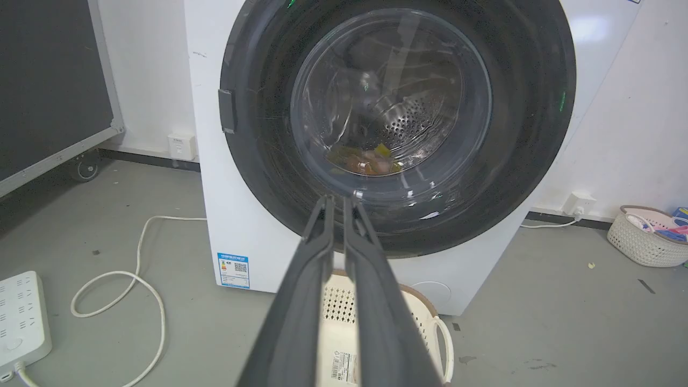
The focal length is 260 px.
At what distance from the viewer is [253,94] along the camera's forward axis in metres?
0.378

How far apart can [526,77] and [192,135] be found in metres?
1.089

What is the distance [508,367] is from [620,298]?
0.564 meters

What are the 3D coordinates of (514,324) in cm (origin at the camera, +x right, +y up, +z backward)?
(46.7, -37.1, -69.0)

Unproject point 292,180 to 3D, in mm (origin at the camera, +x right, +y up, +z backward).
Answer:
(-84, 11, -450)

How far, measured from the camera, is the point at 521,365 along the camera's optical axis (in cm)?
60.0

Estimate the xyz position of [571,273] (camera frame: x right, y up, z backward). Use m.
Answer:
(0.801, -0.299, -0.883)

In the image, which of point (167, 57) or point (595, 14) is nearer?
point (595, 14)

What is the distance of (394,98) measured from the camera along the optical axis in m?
0.431

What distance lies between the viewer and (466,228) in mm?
450

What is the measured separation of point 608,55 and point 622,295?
907mm

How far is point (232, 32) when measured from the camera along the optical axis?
33.7cm

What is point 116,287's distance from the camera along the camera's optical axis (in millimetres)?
622

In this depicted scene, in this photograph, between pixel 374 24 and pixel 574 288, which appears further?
pixel 574 288

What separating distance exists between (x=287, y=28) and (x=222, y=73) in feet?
0.359

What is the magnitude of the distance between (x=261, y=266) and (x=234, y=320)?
0.145 metres

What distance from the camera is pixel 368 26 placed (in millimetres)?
358

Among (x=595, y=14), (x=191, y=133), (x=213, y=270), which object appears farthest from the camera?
(x=191, y=133)

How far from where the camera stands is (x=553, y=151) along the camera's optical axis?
1.210 feet

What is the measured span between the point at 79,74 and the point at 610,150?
1913mm

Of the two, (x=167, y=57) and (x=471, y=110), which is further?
(x=167, y=57)

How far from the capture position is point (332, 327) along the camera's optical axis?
0.612 metres

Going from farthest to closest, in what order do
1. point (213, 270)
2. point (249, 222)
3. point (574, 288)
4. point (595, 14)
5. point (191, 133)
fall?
1. point (191, 133)
2. point (574, 288)
3. point (213, 270)
4. point (249, 222)
5. point (595, 14)
